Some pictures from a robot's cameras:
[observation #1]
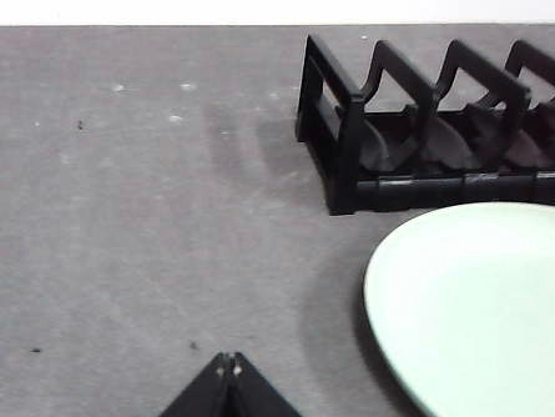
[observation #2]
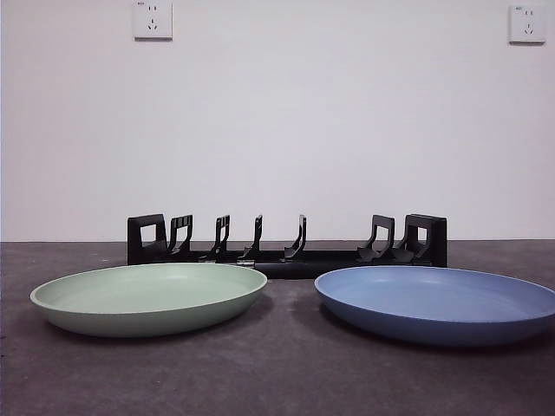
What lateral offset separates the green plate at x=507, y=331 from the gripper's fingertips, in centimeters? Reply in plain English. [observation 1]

13.9 centimeters right, more or less.

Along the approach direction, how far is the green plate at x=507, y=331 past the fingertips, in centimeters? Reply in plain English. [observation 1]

Around 13.8 centimeters to go.

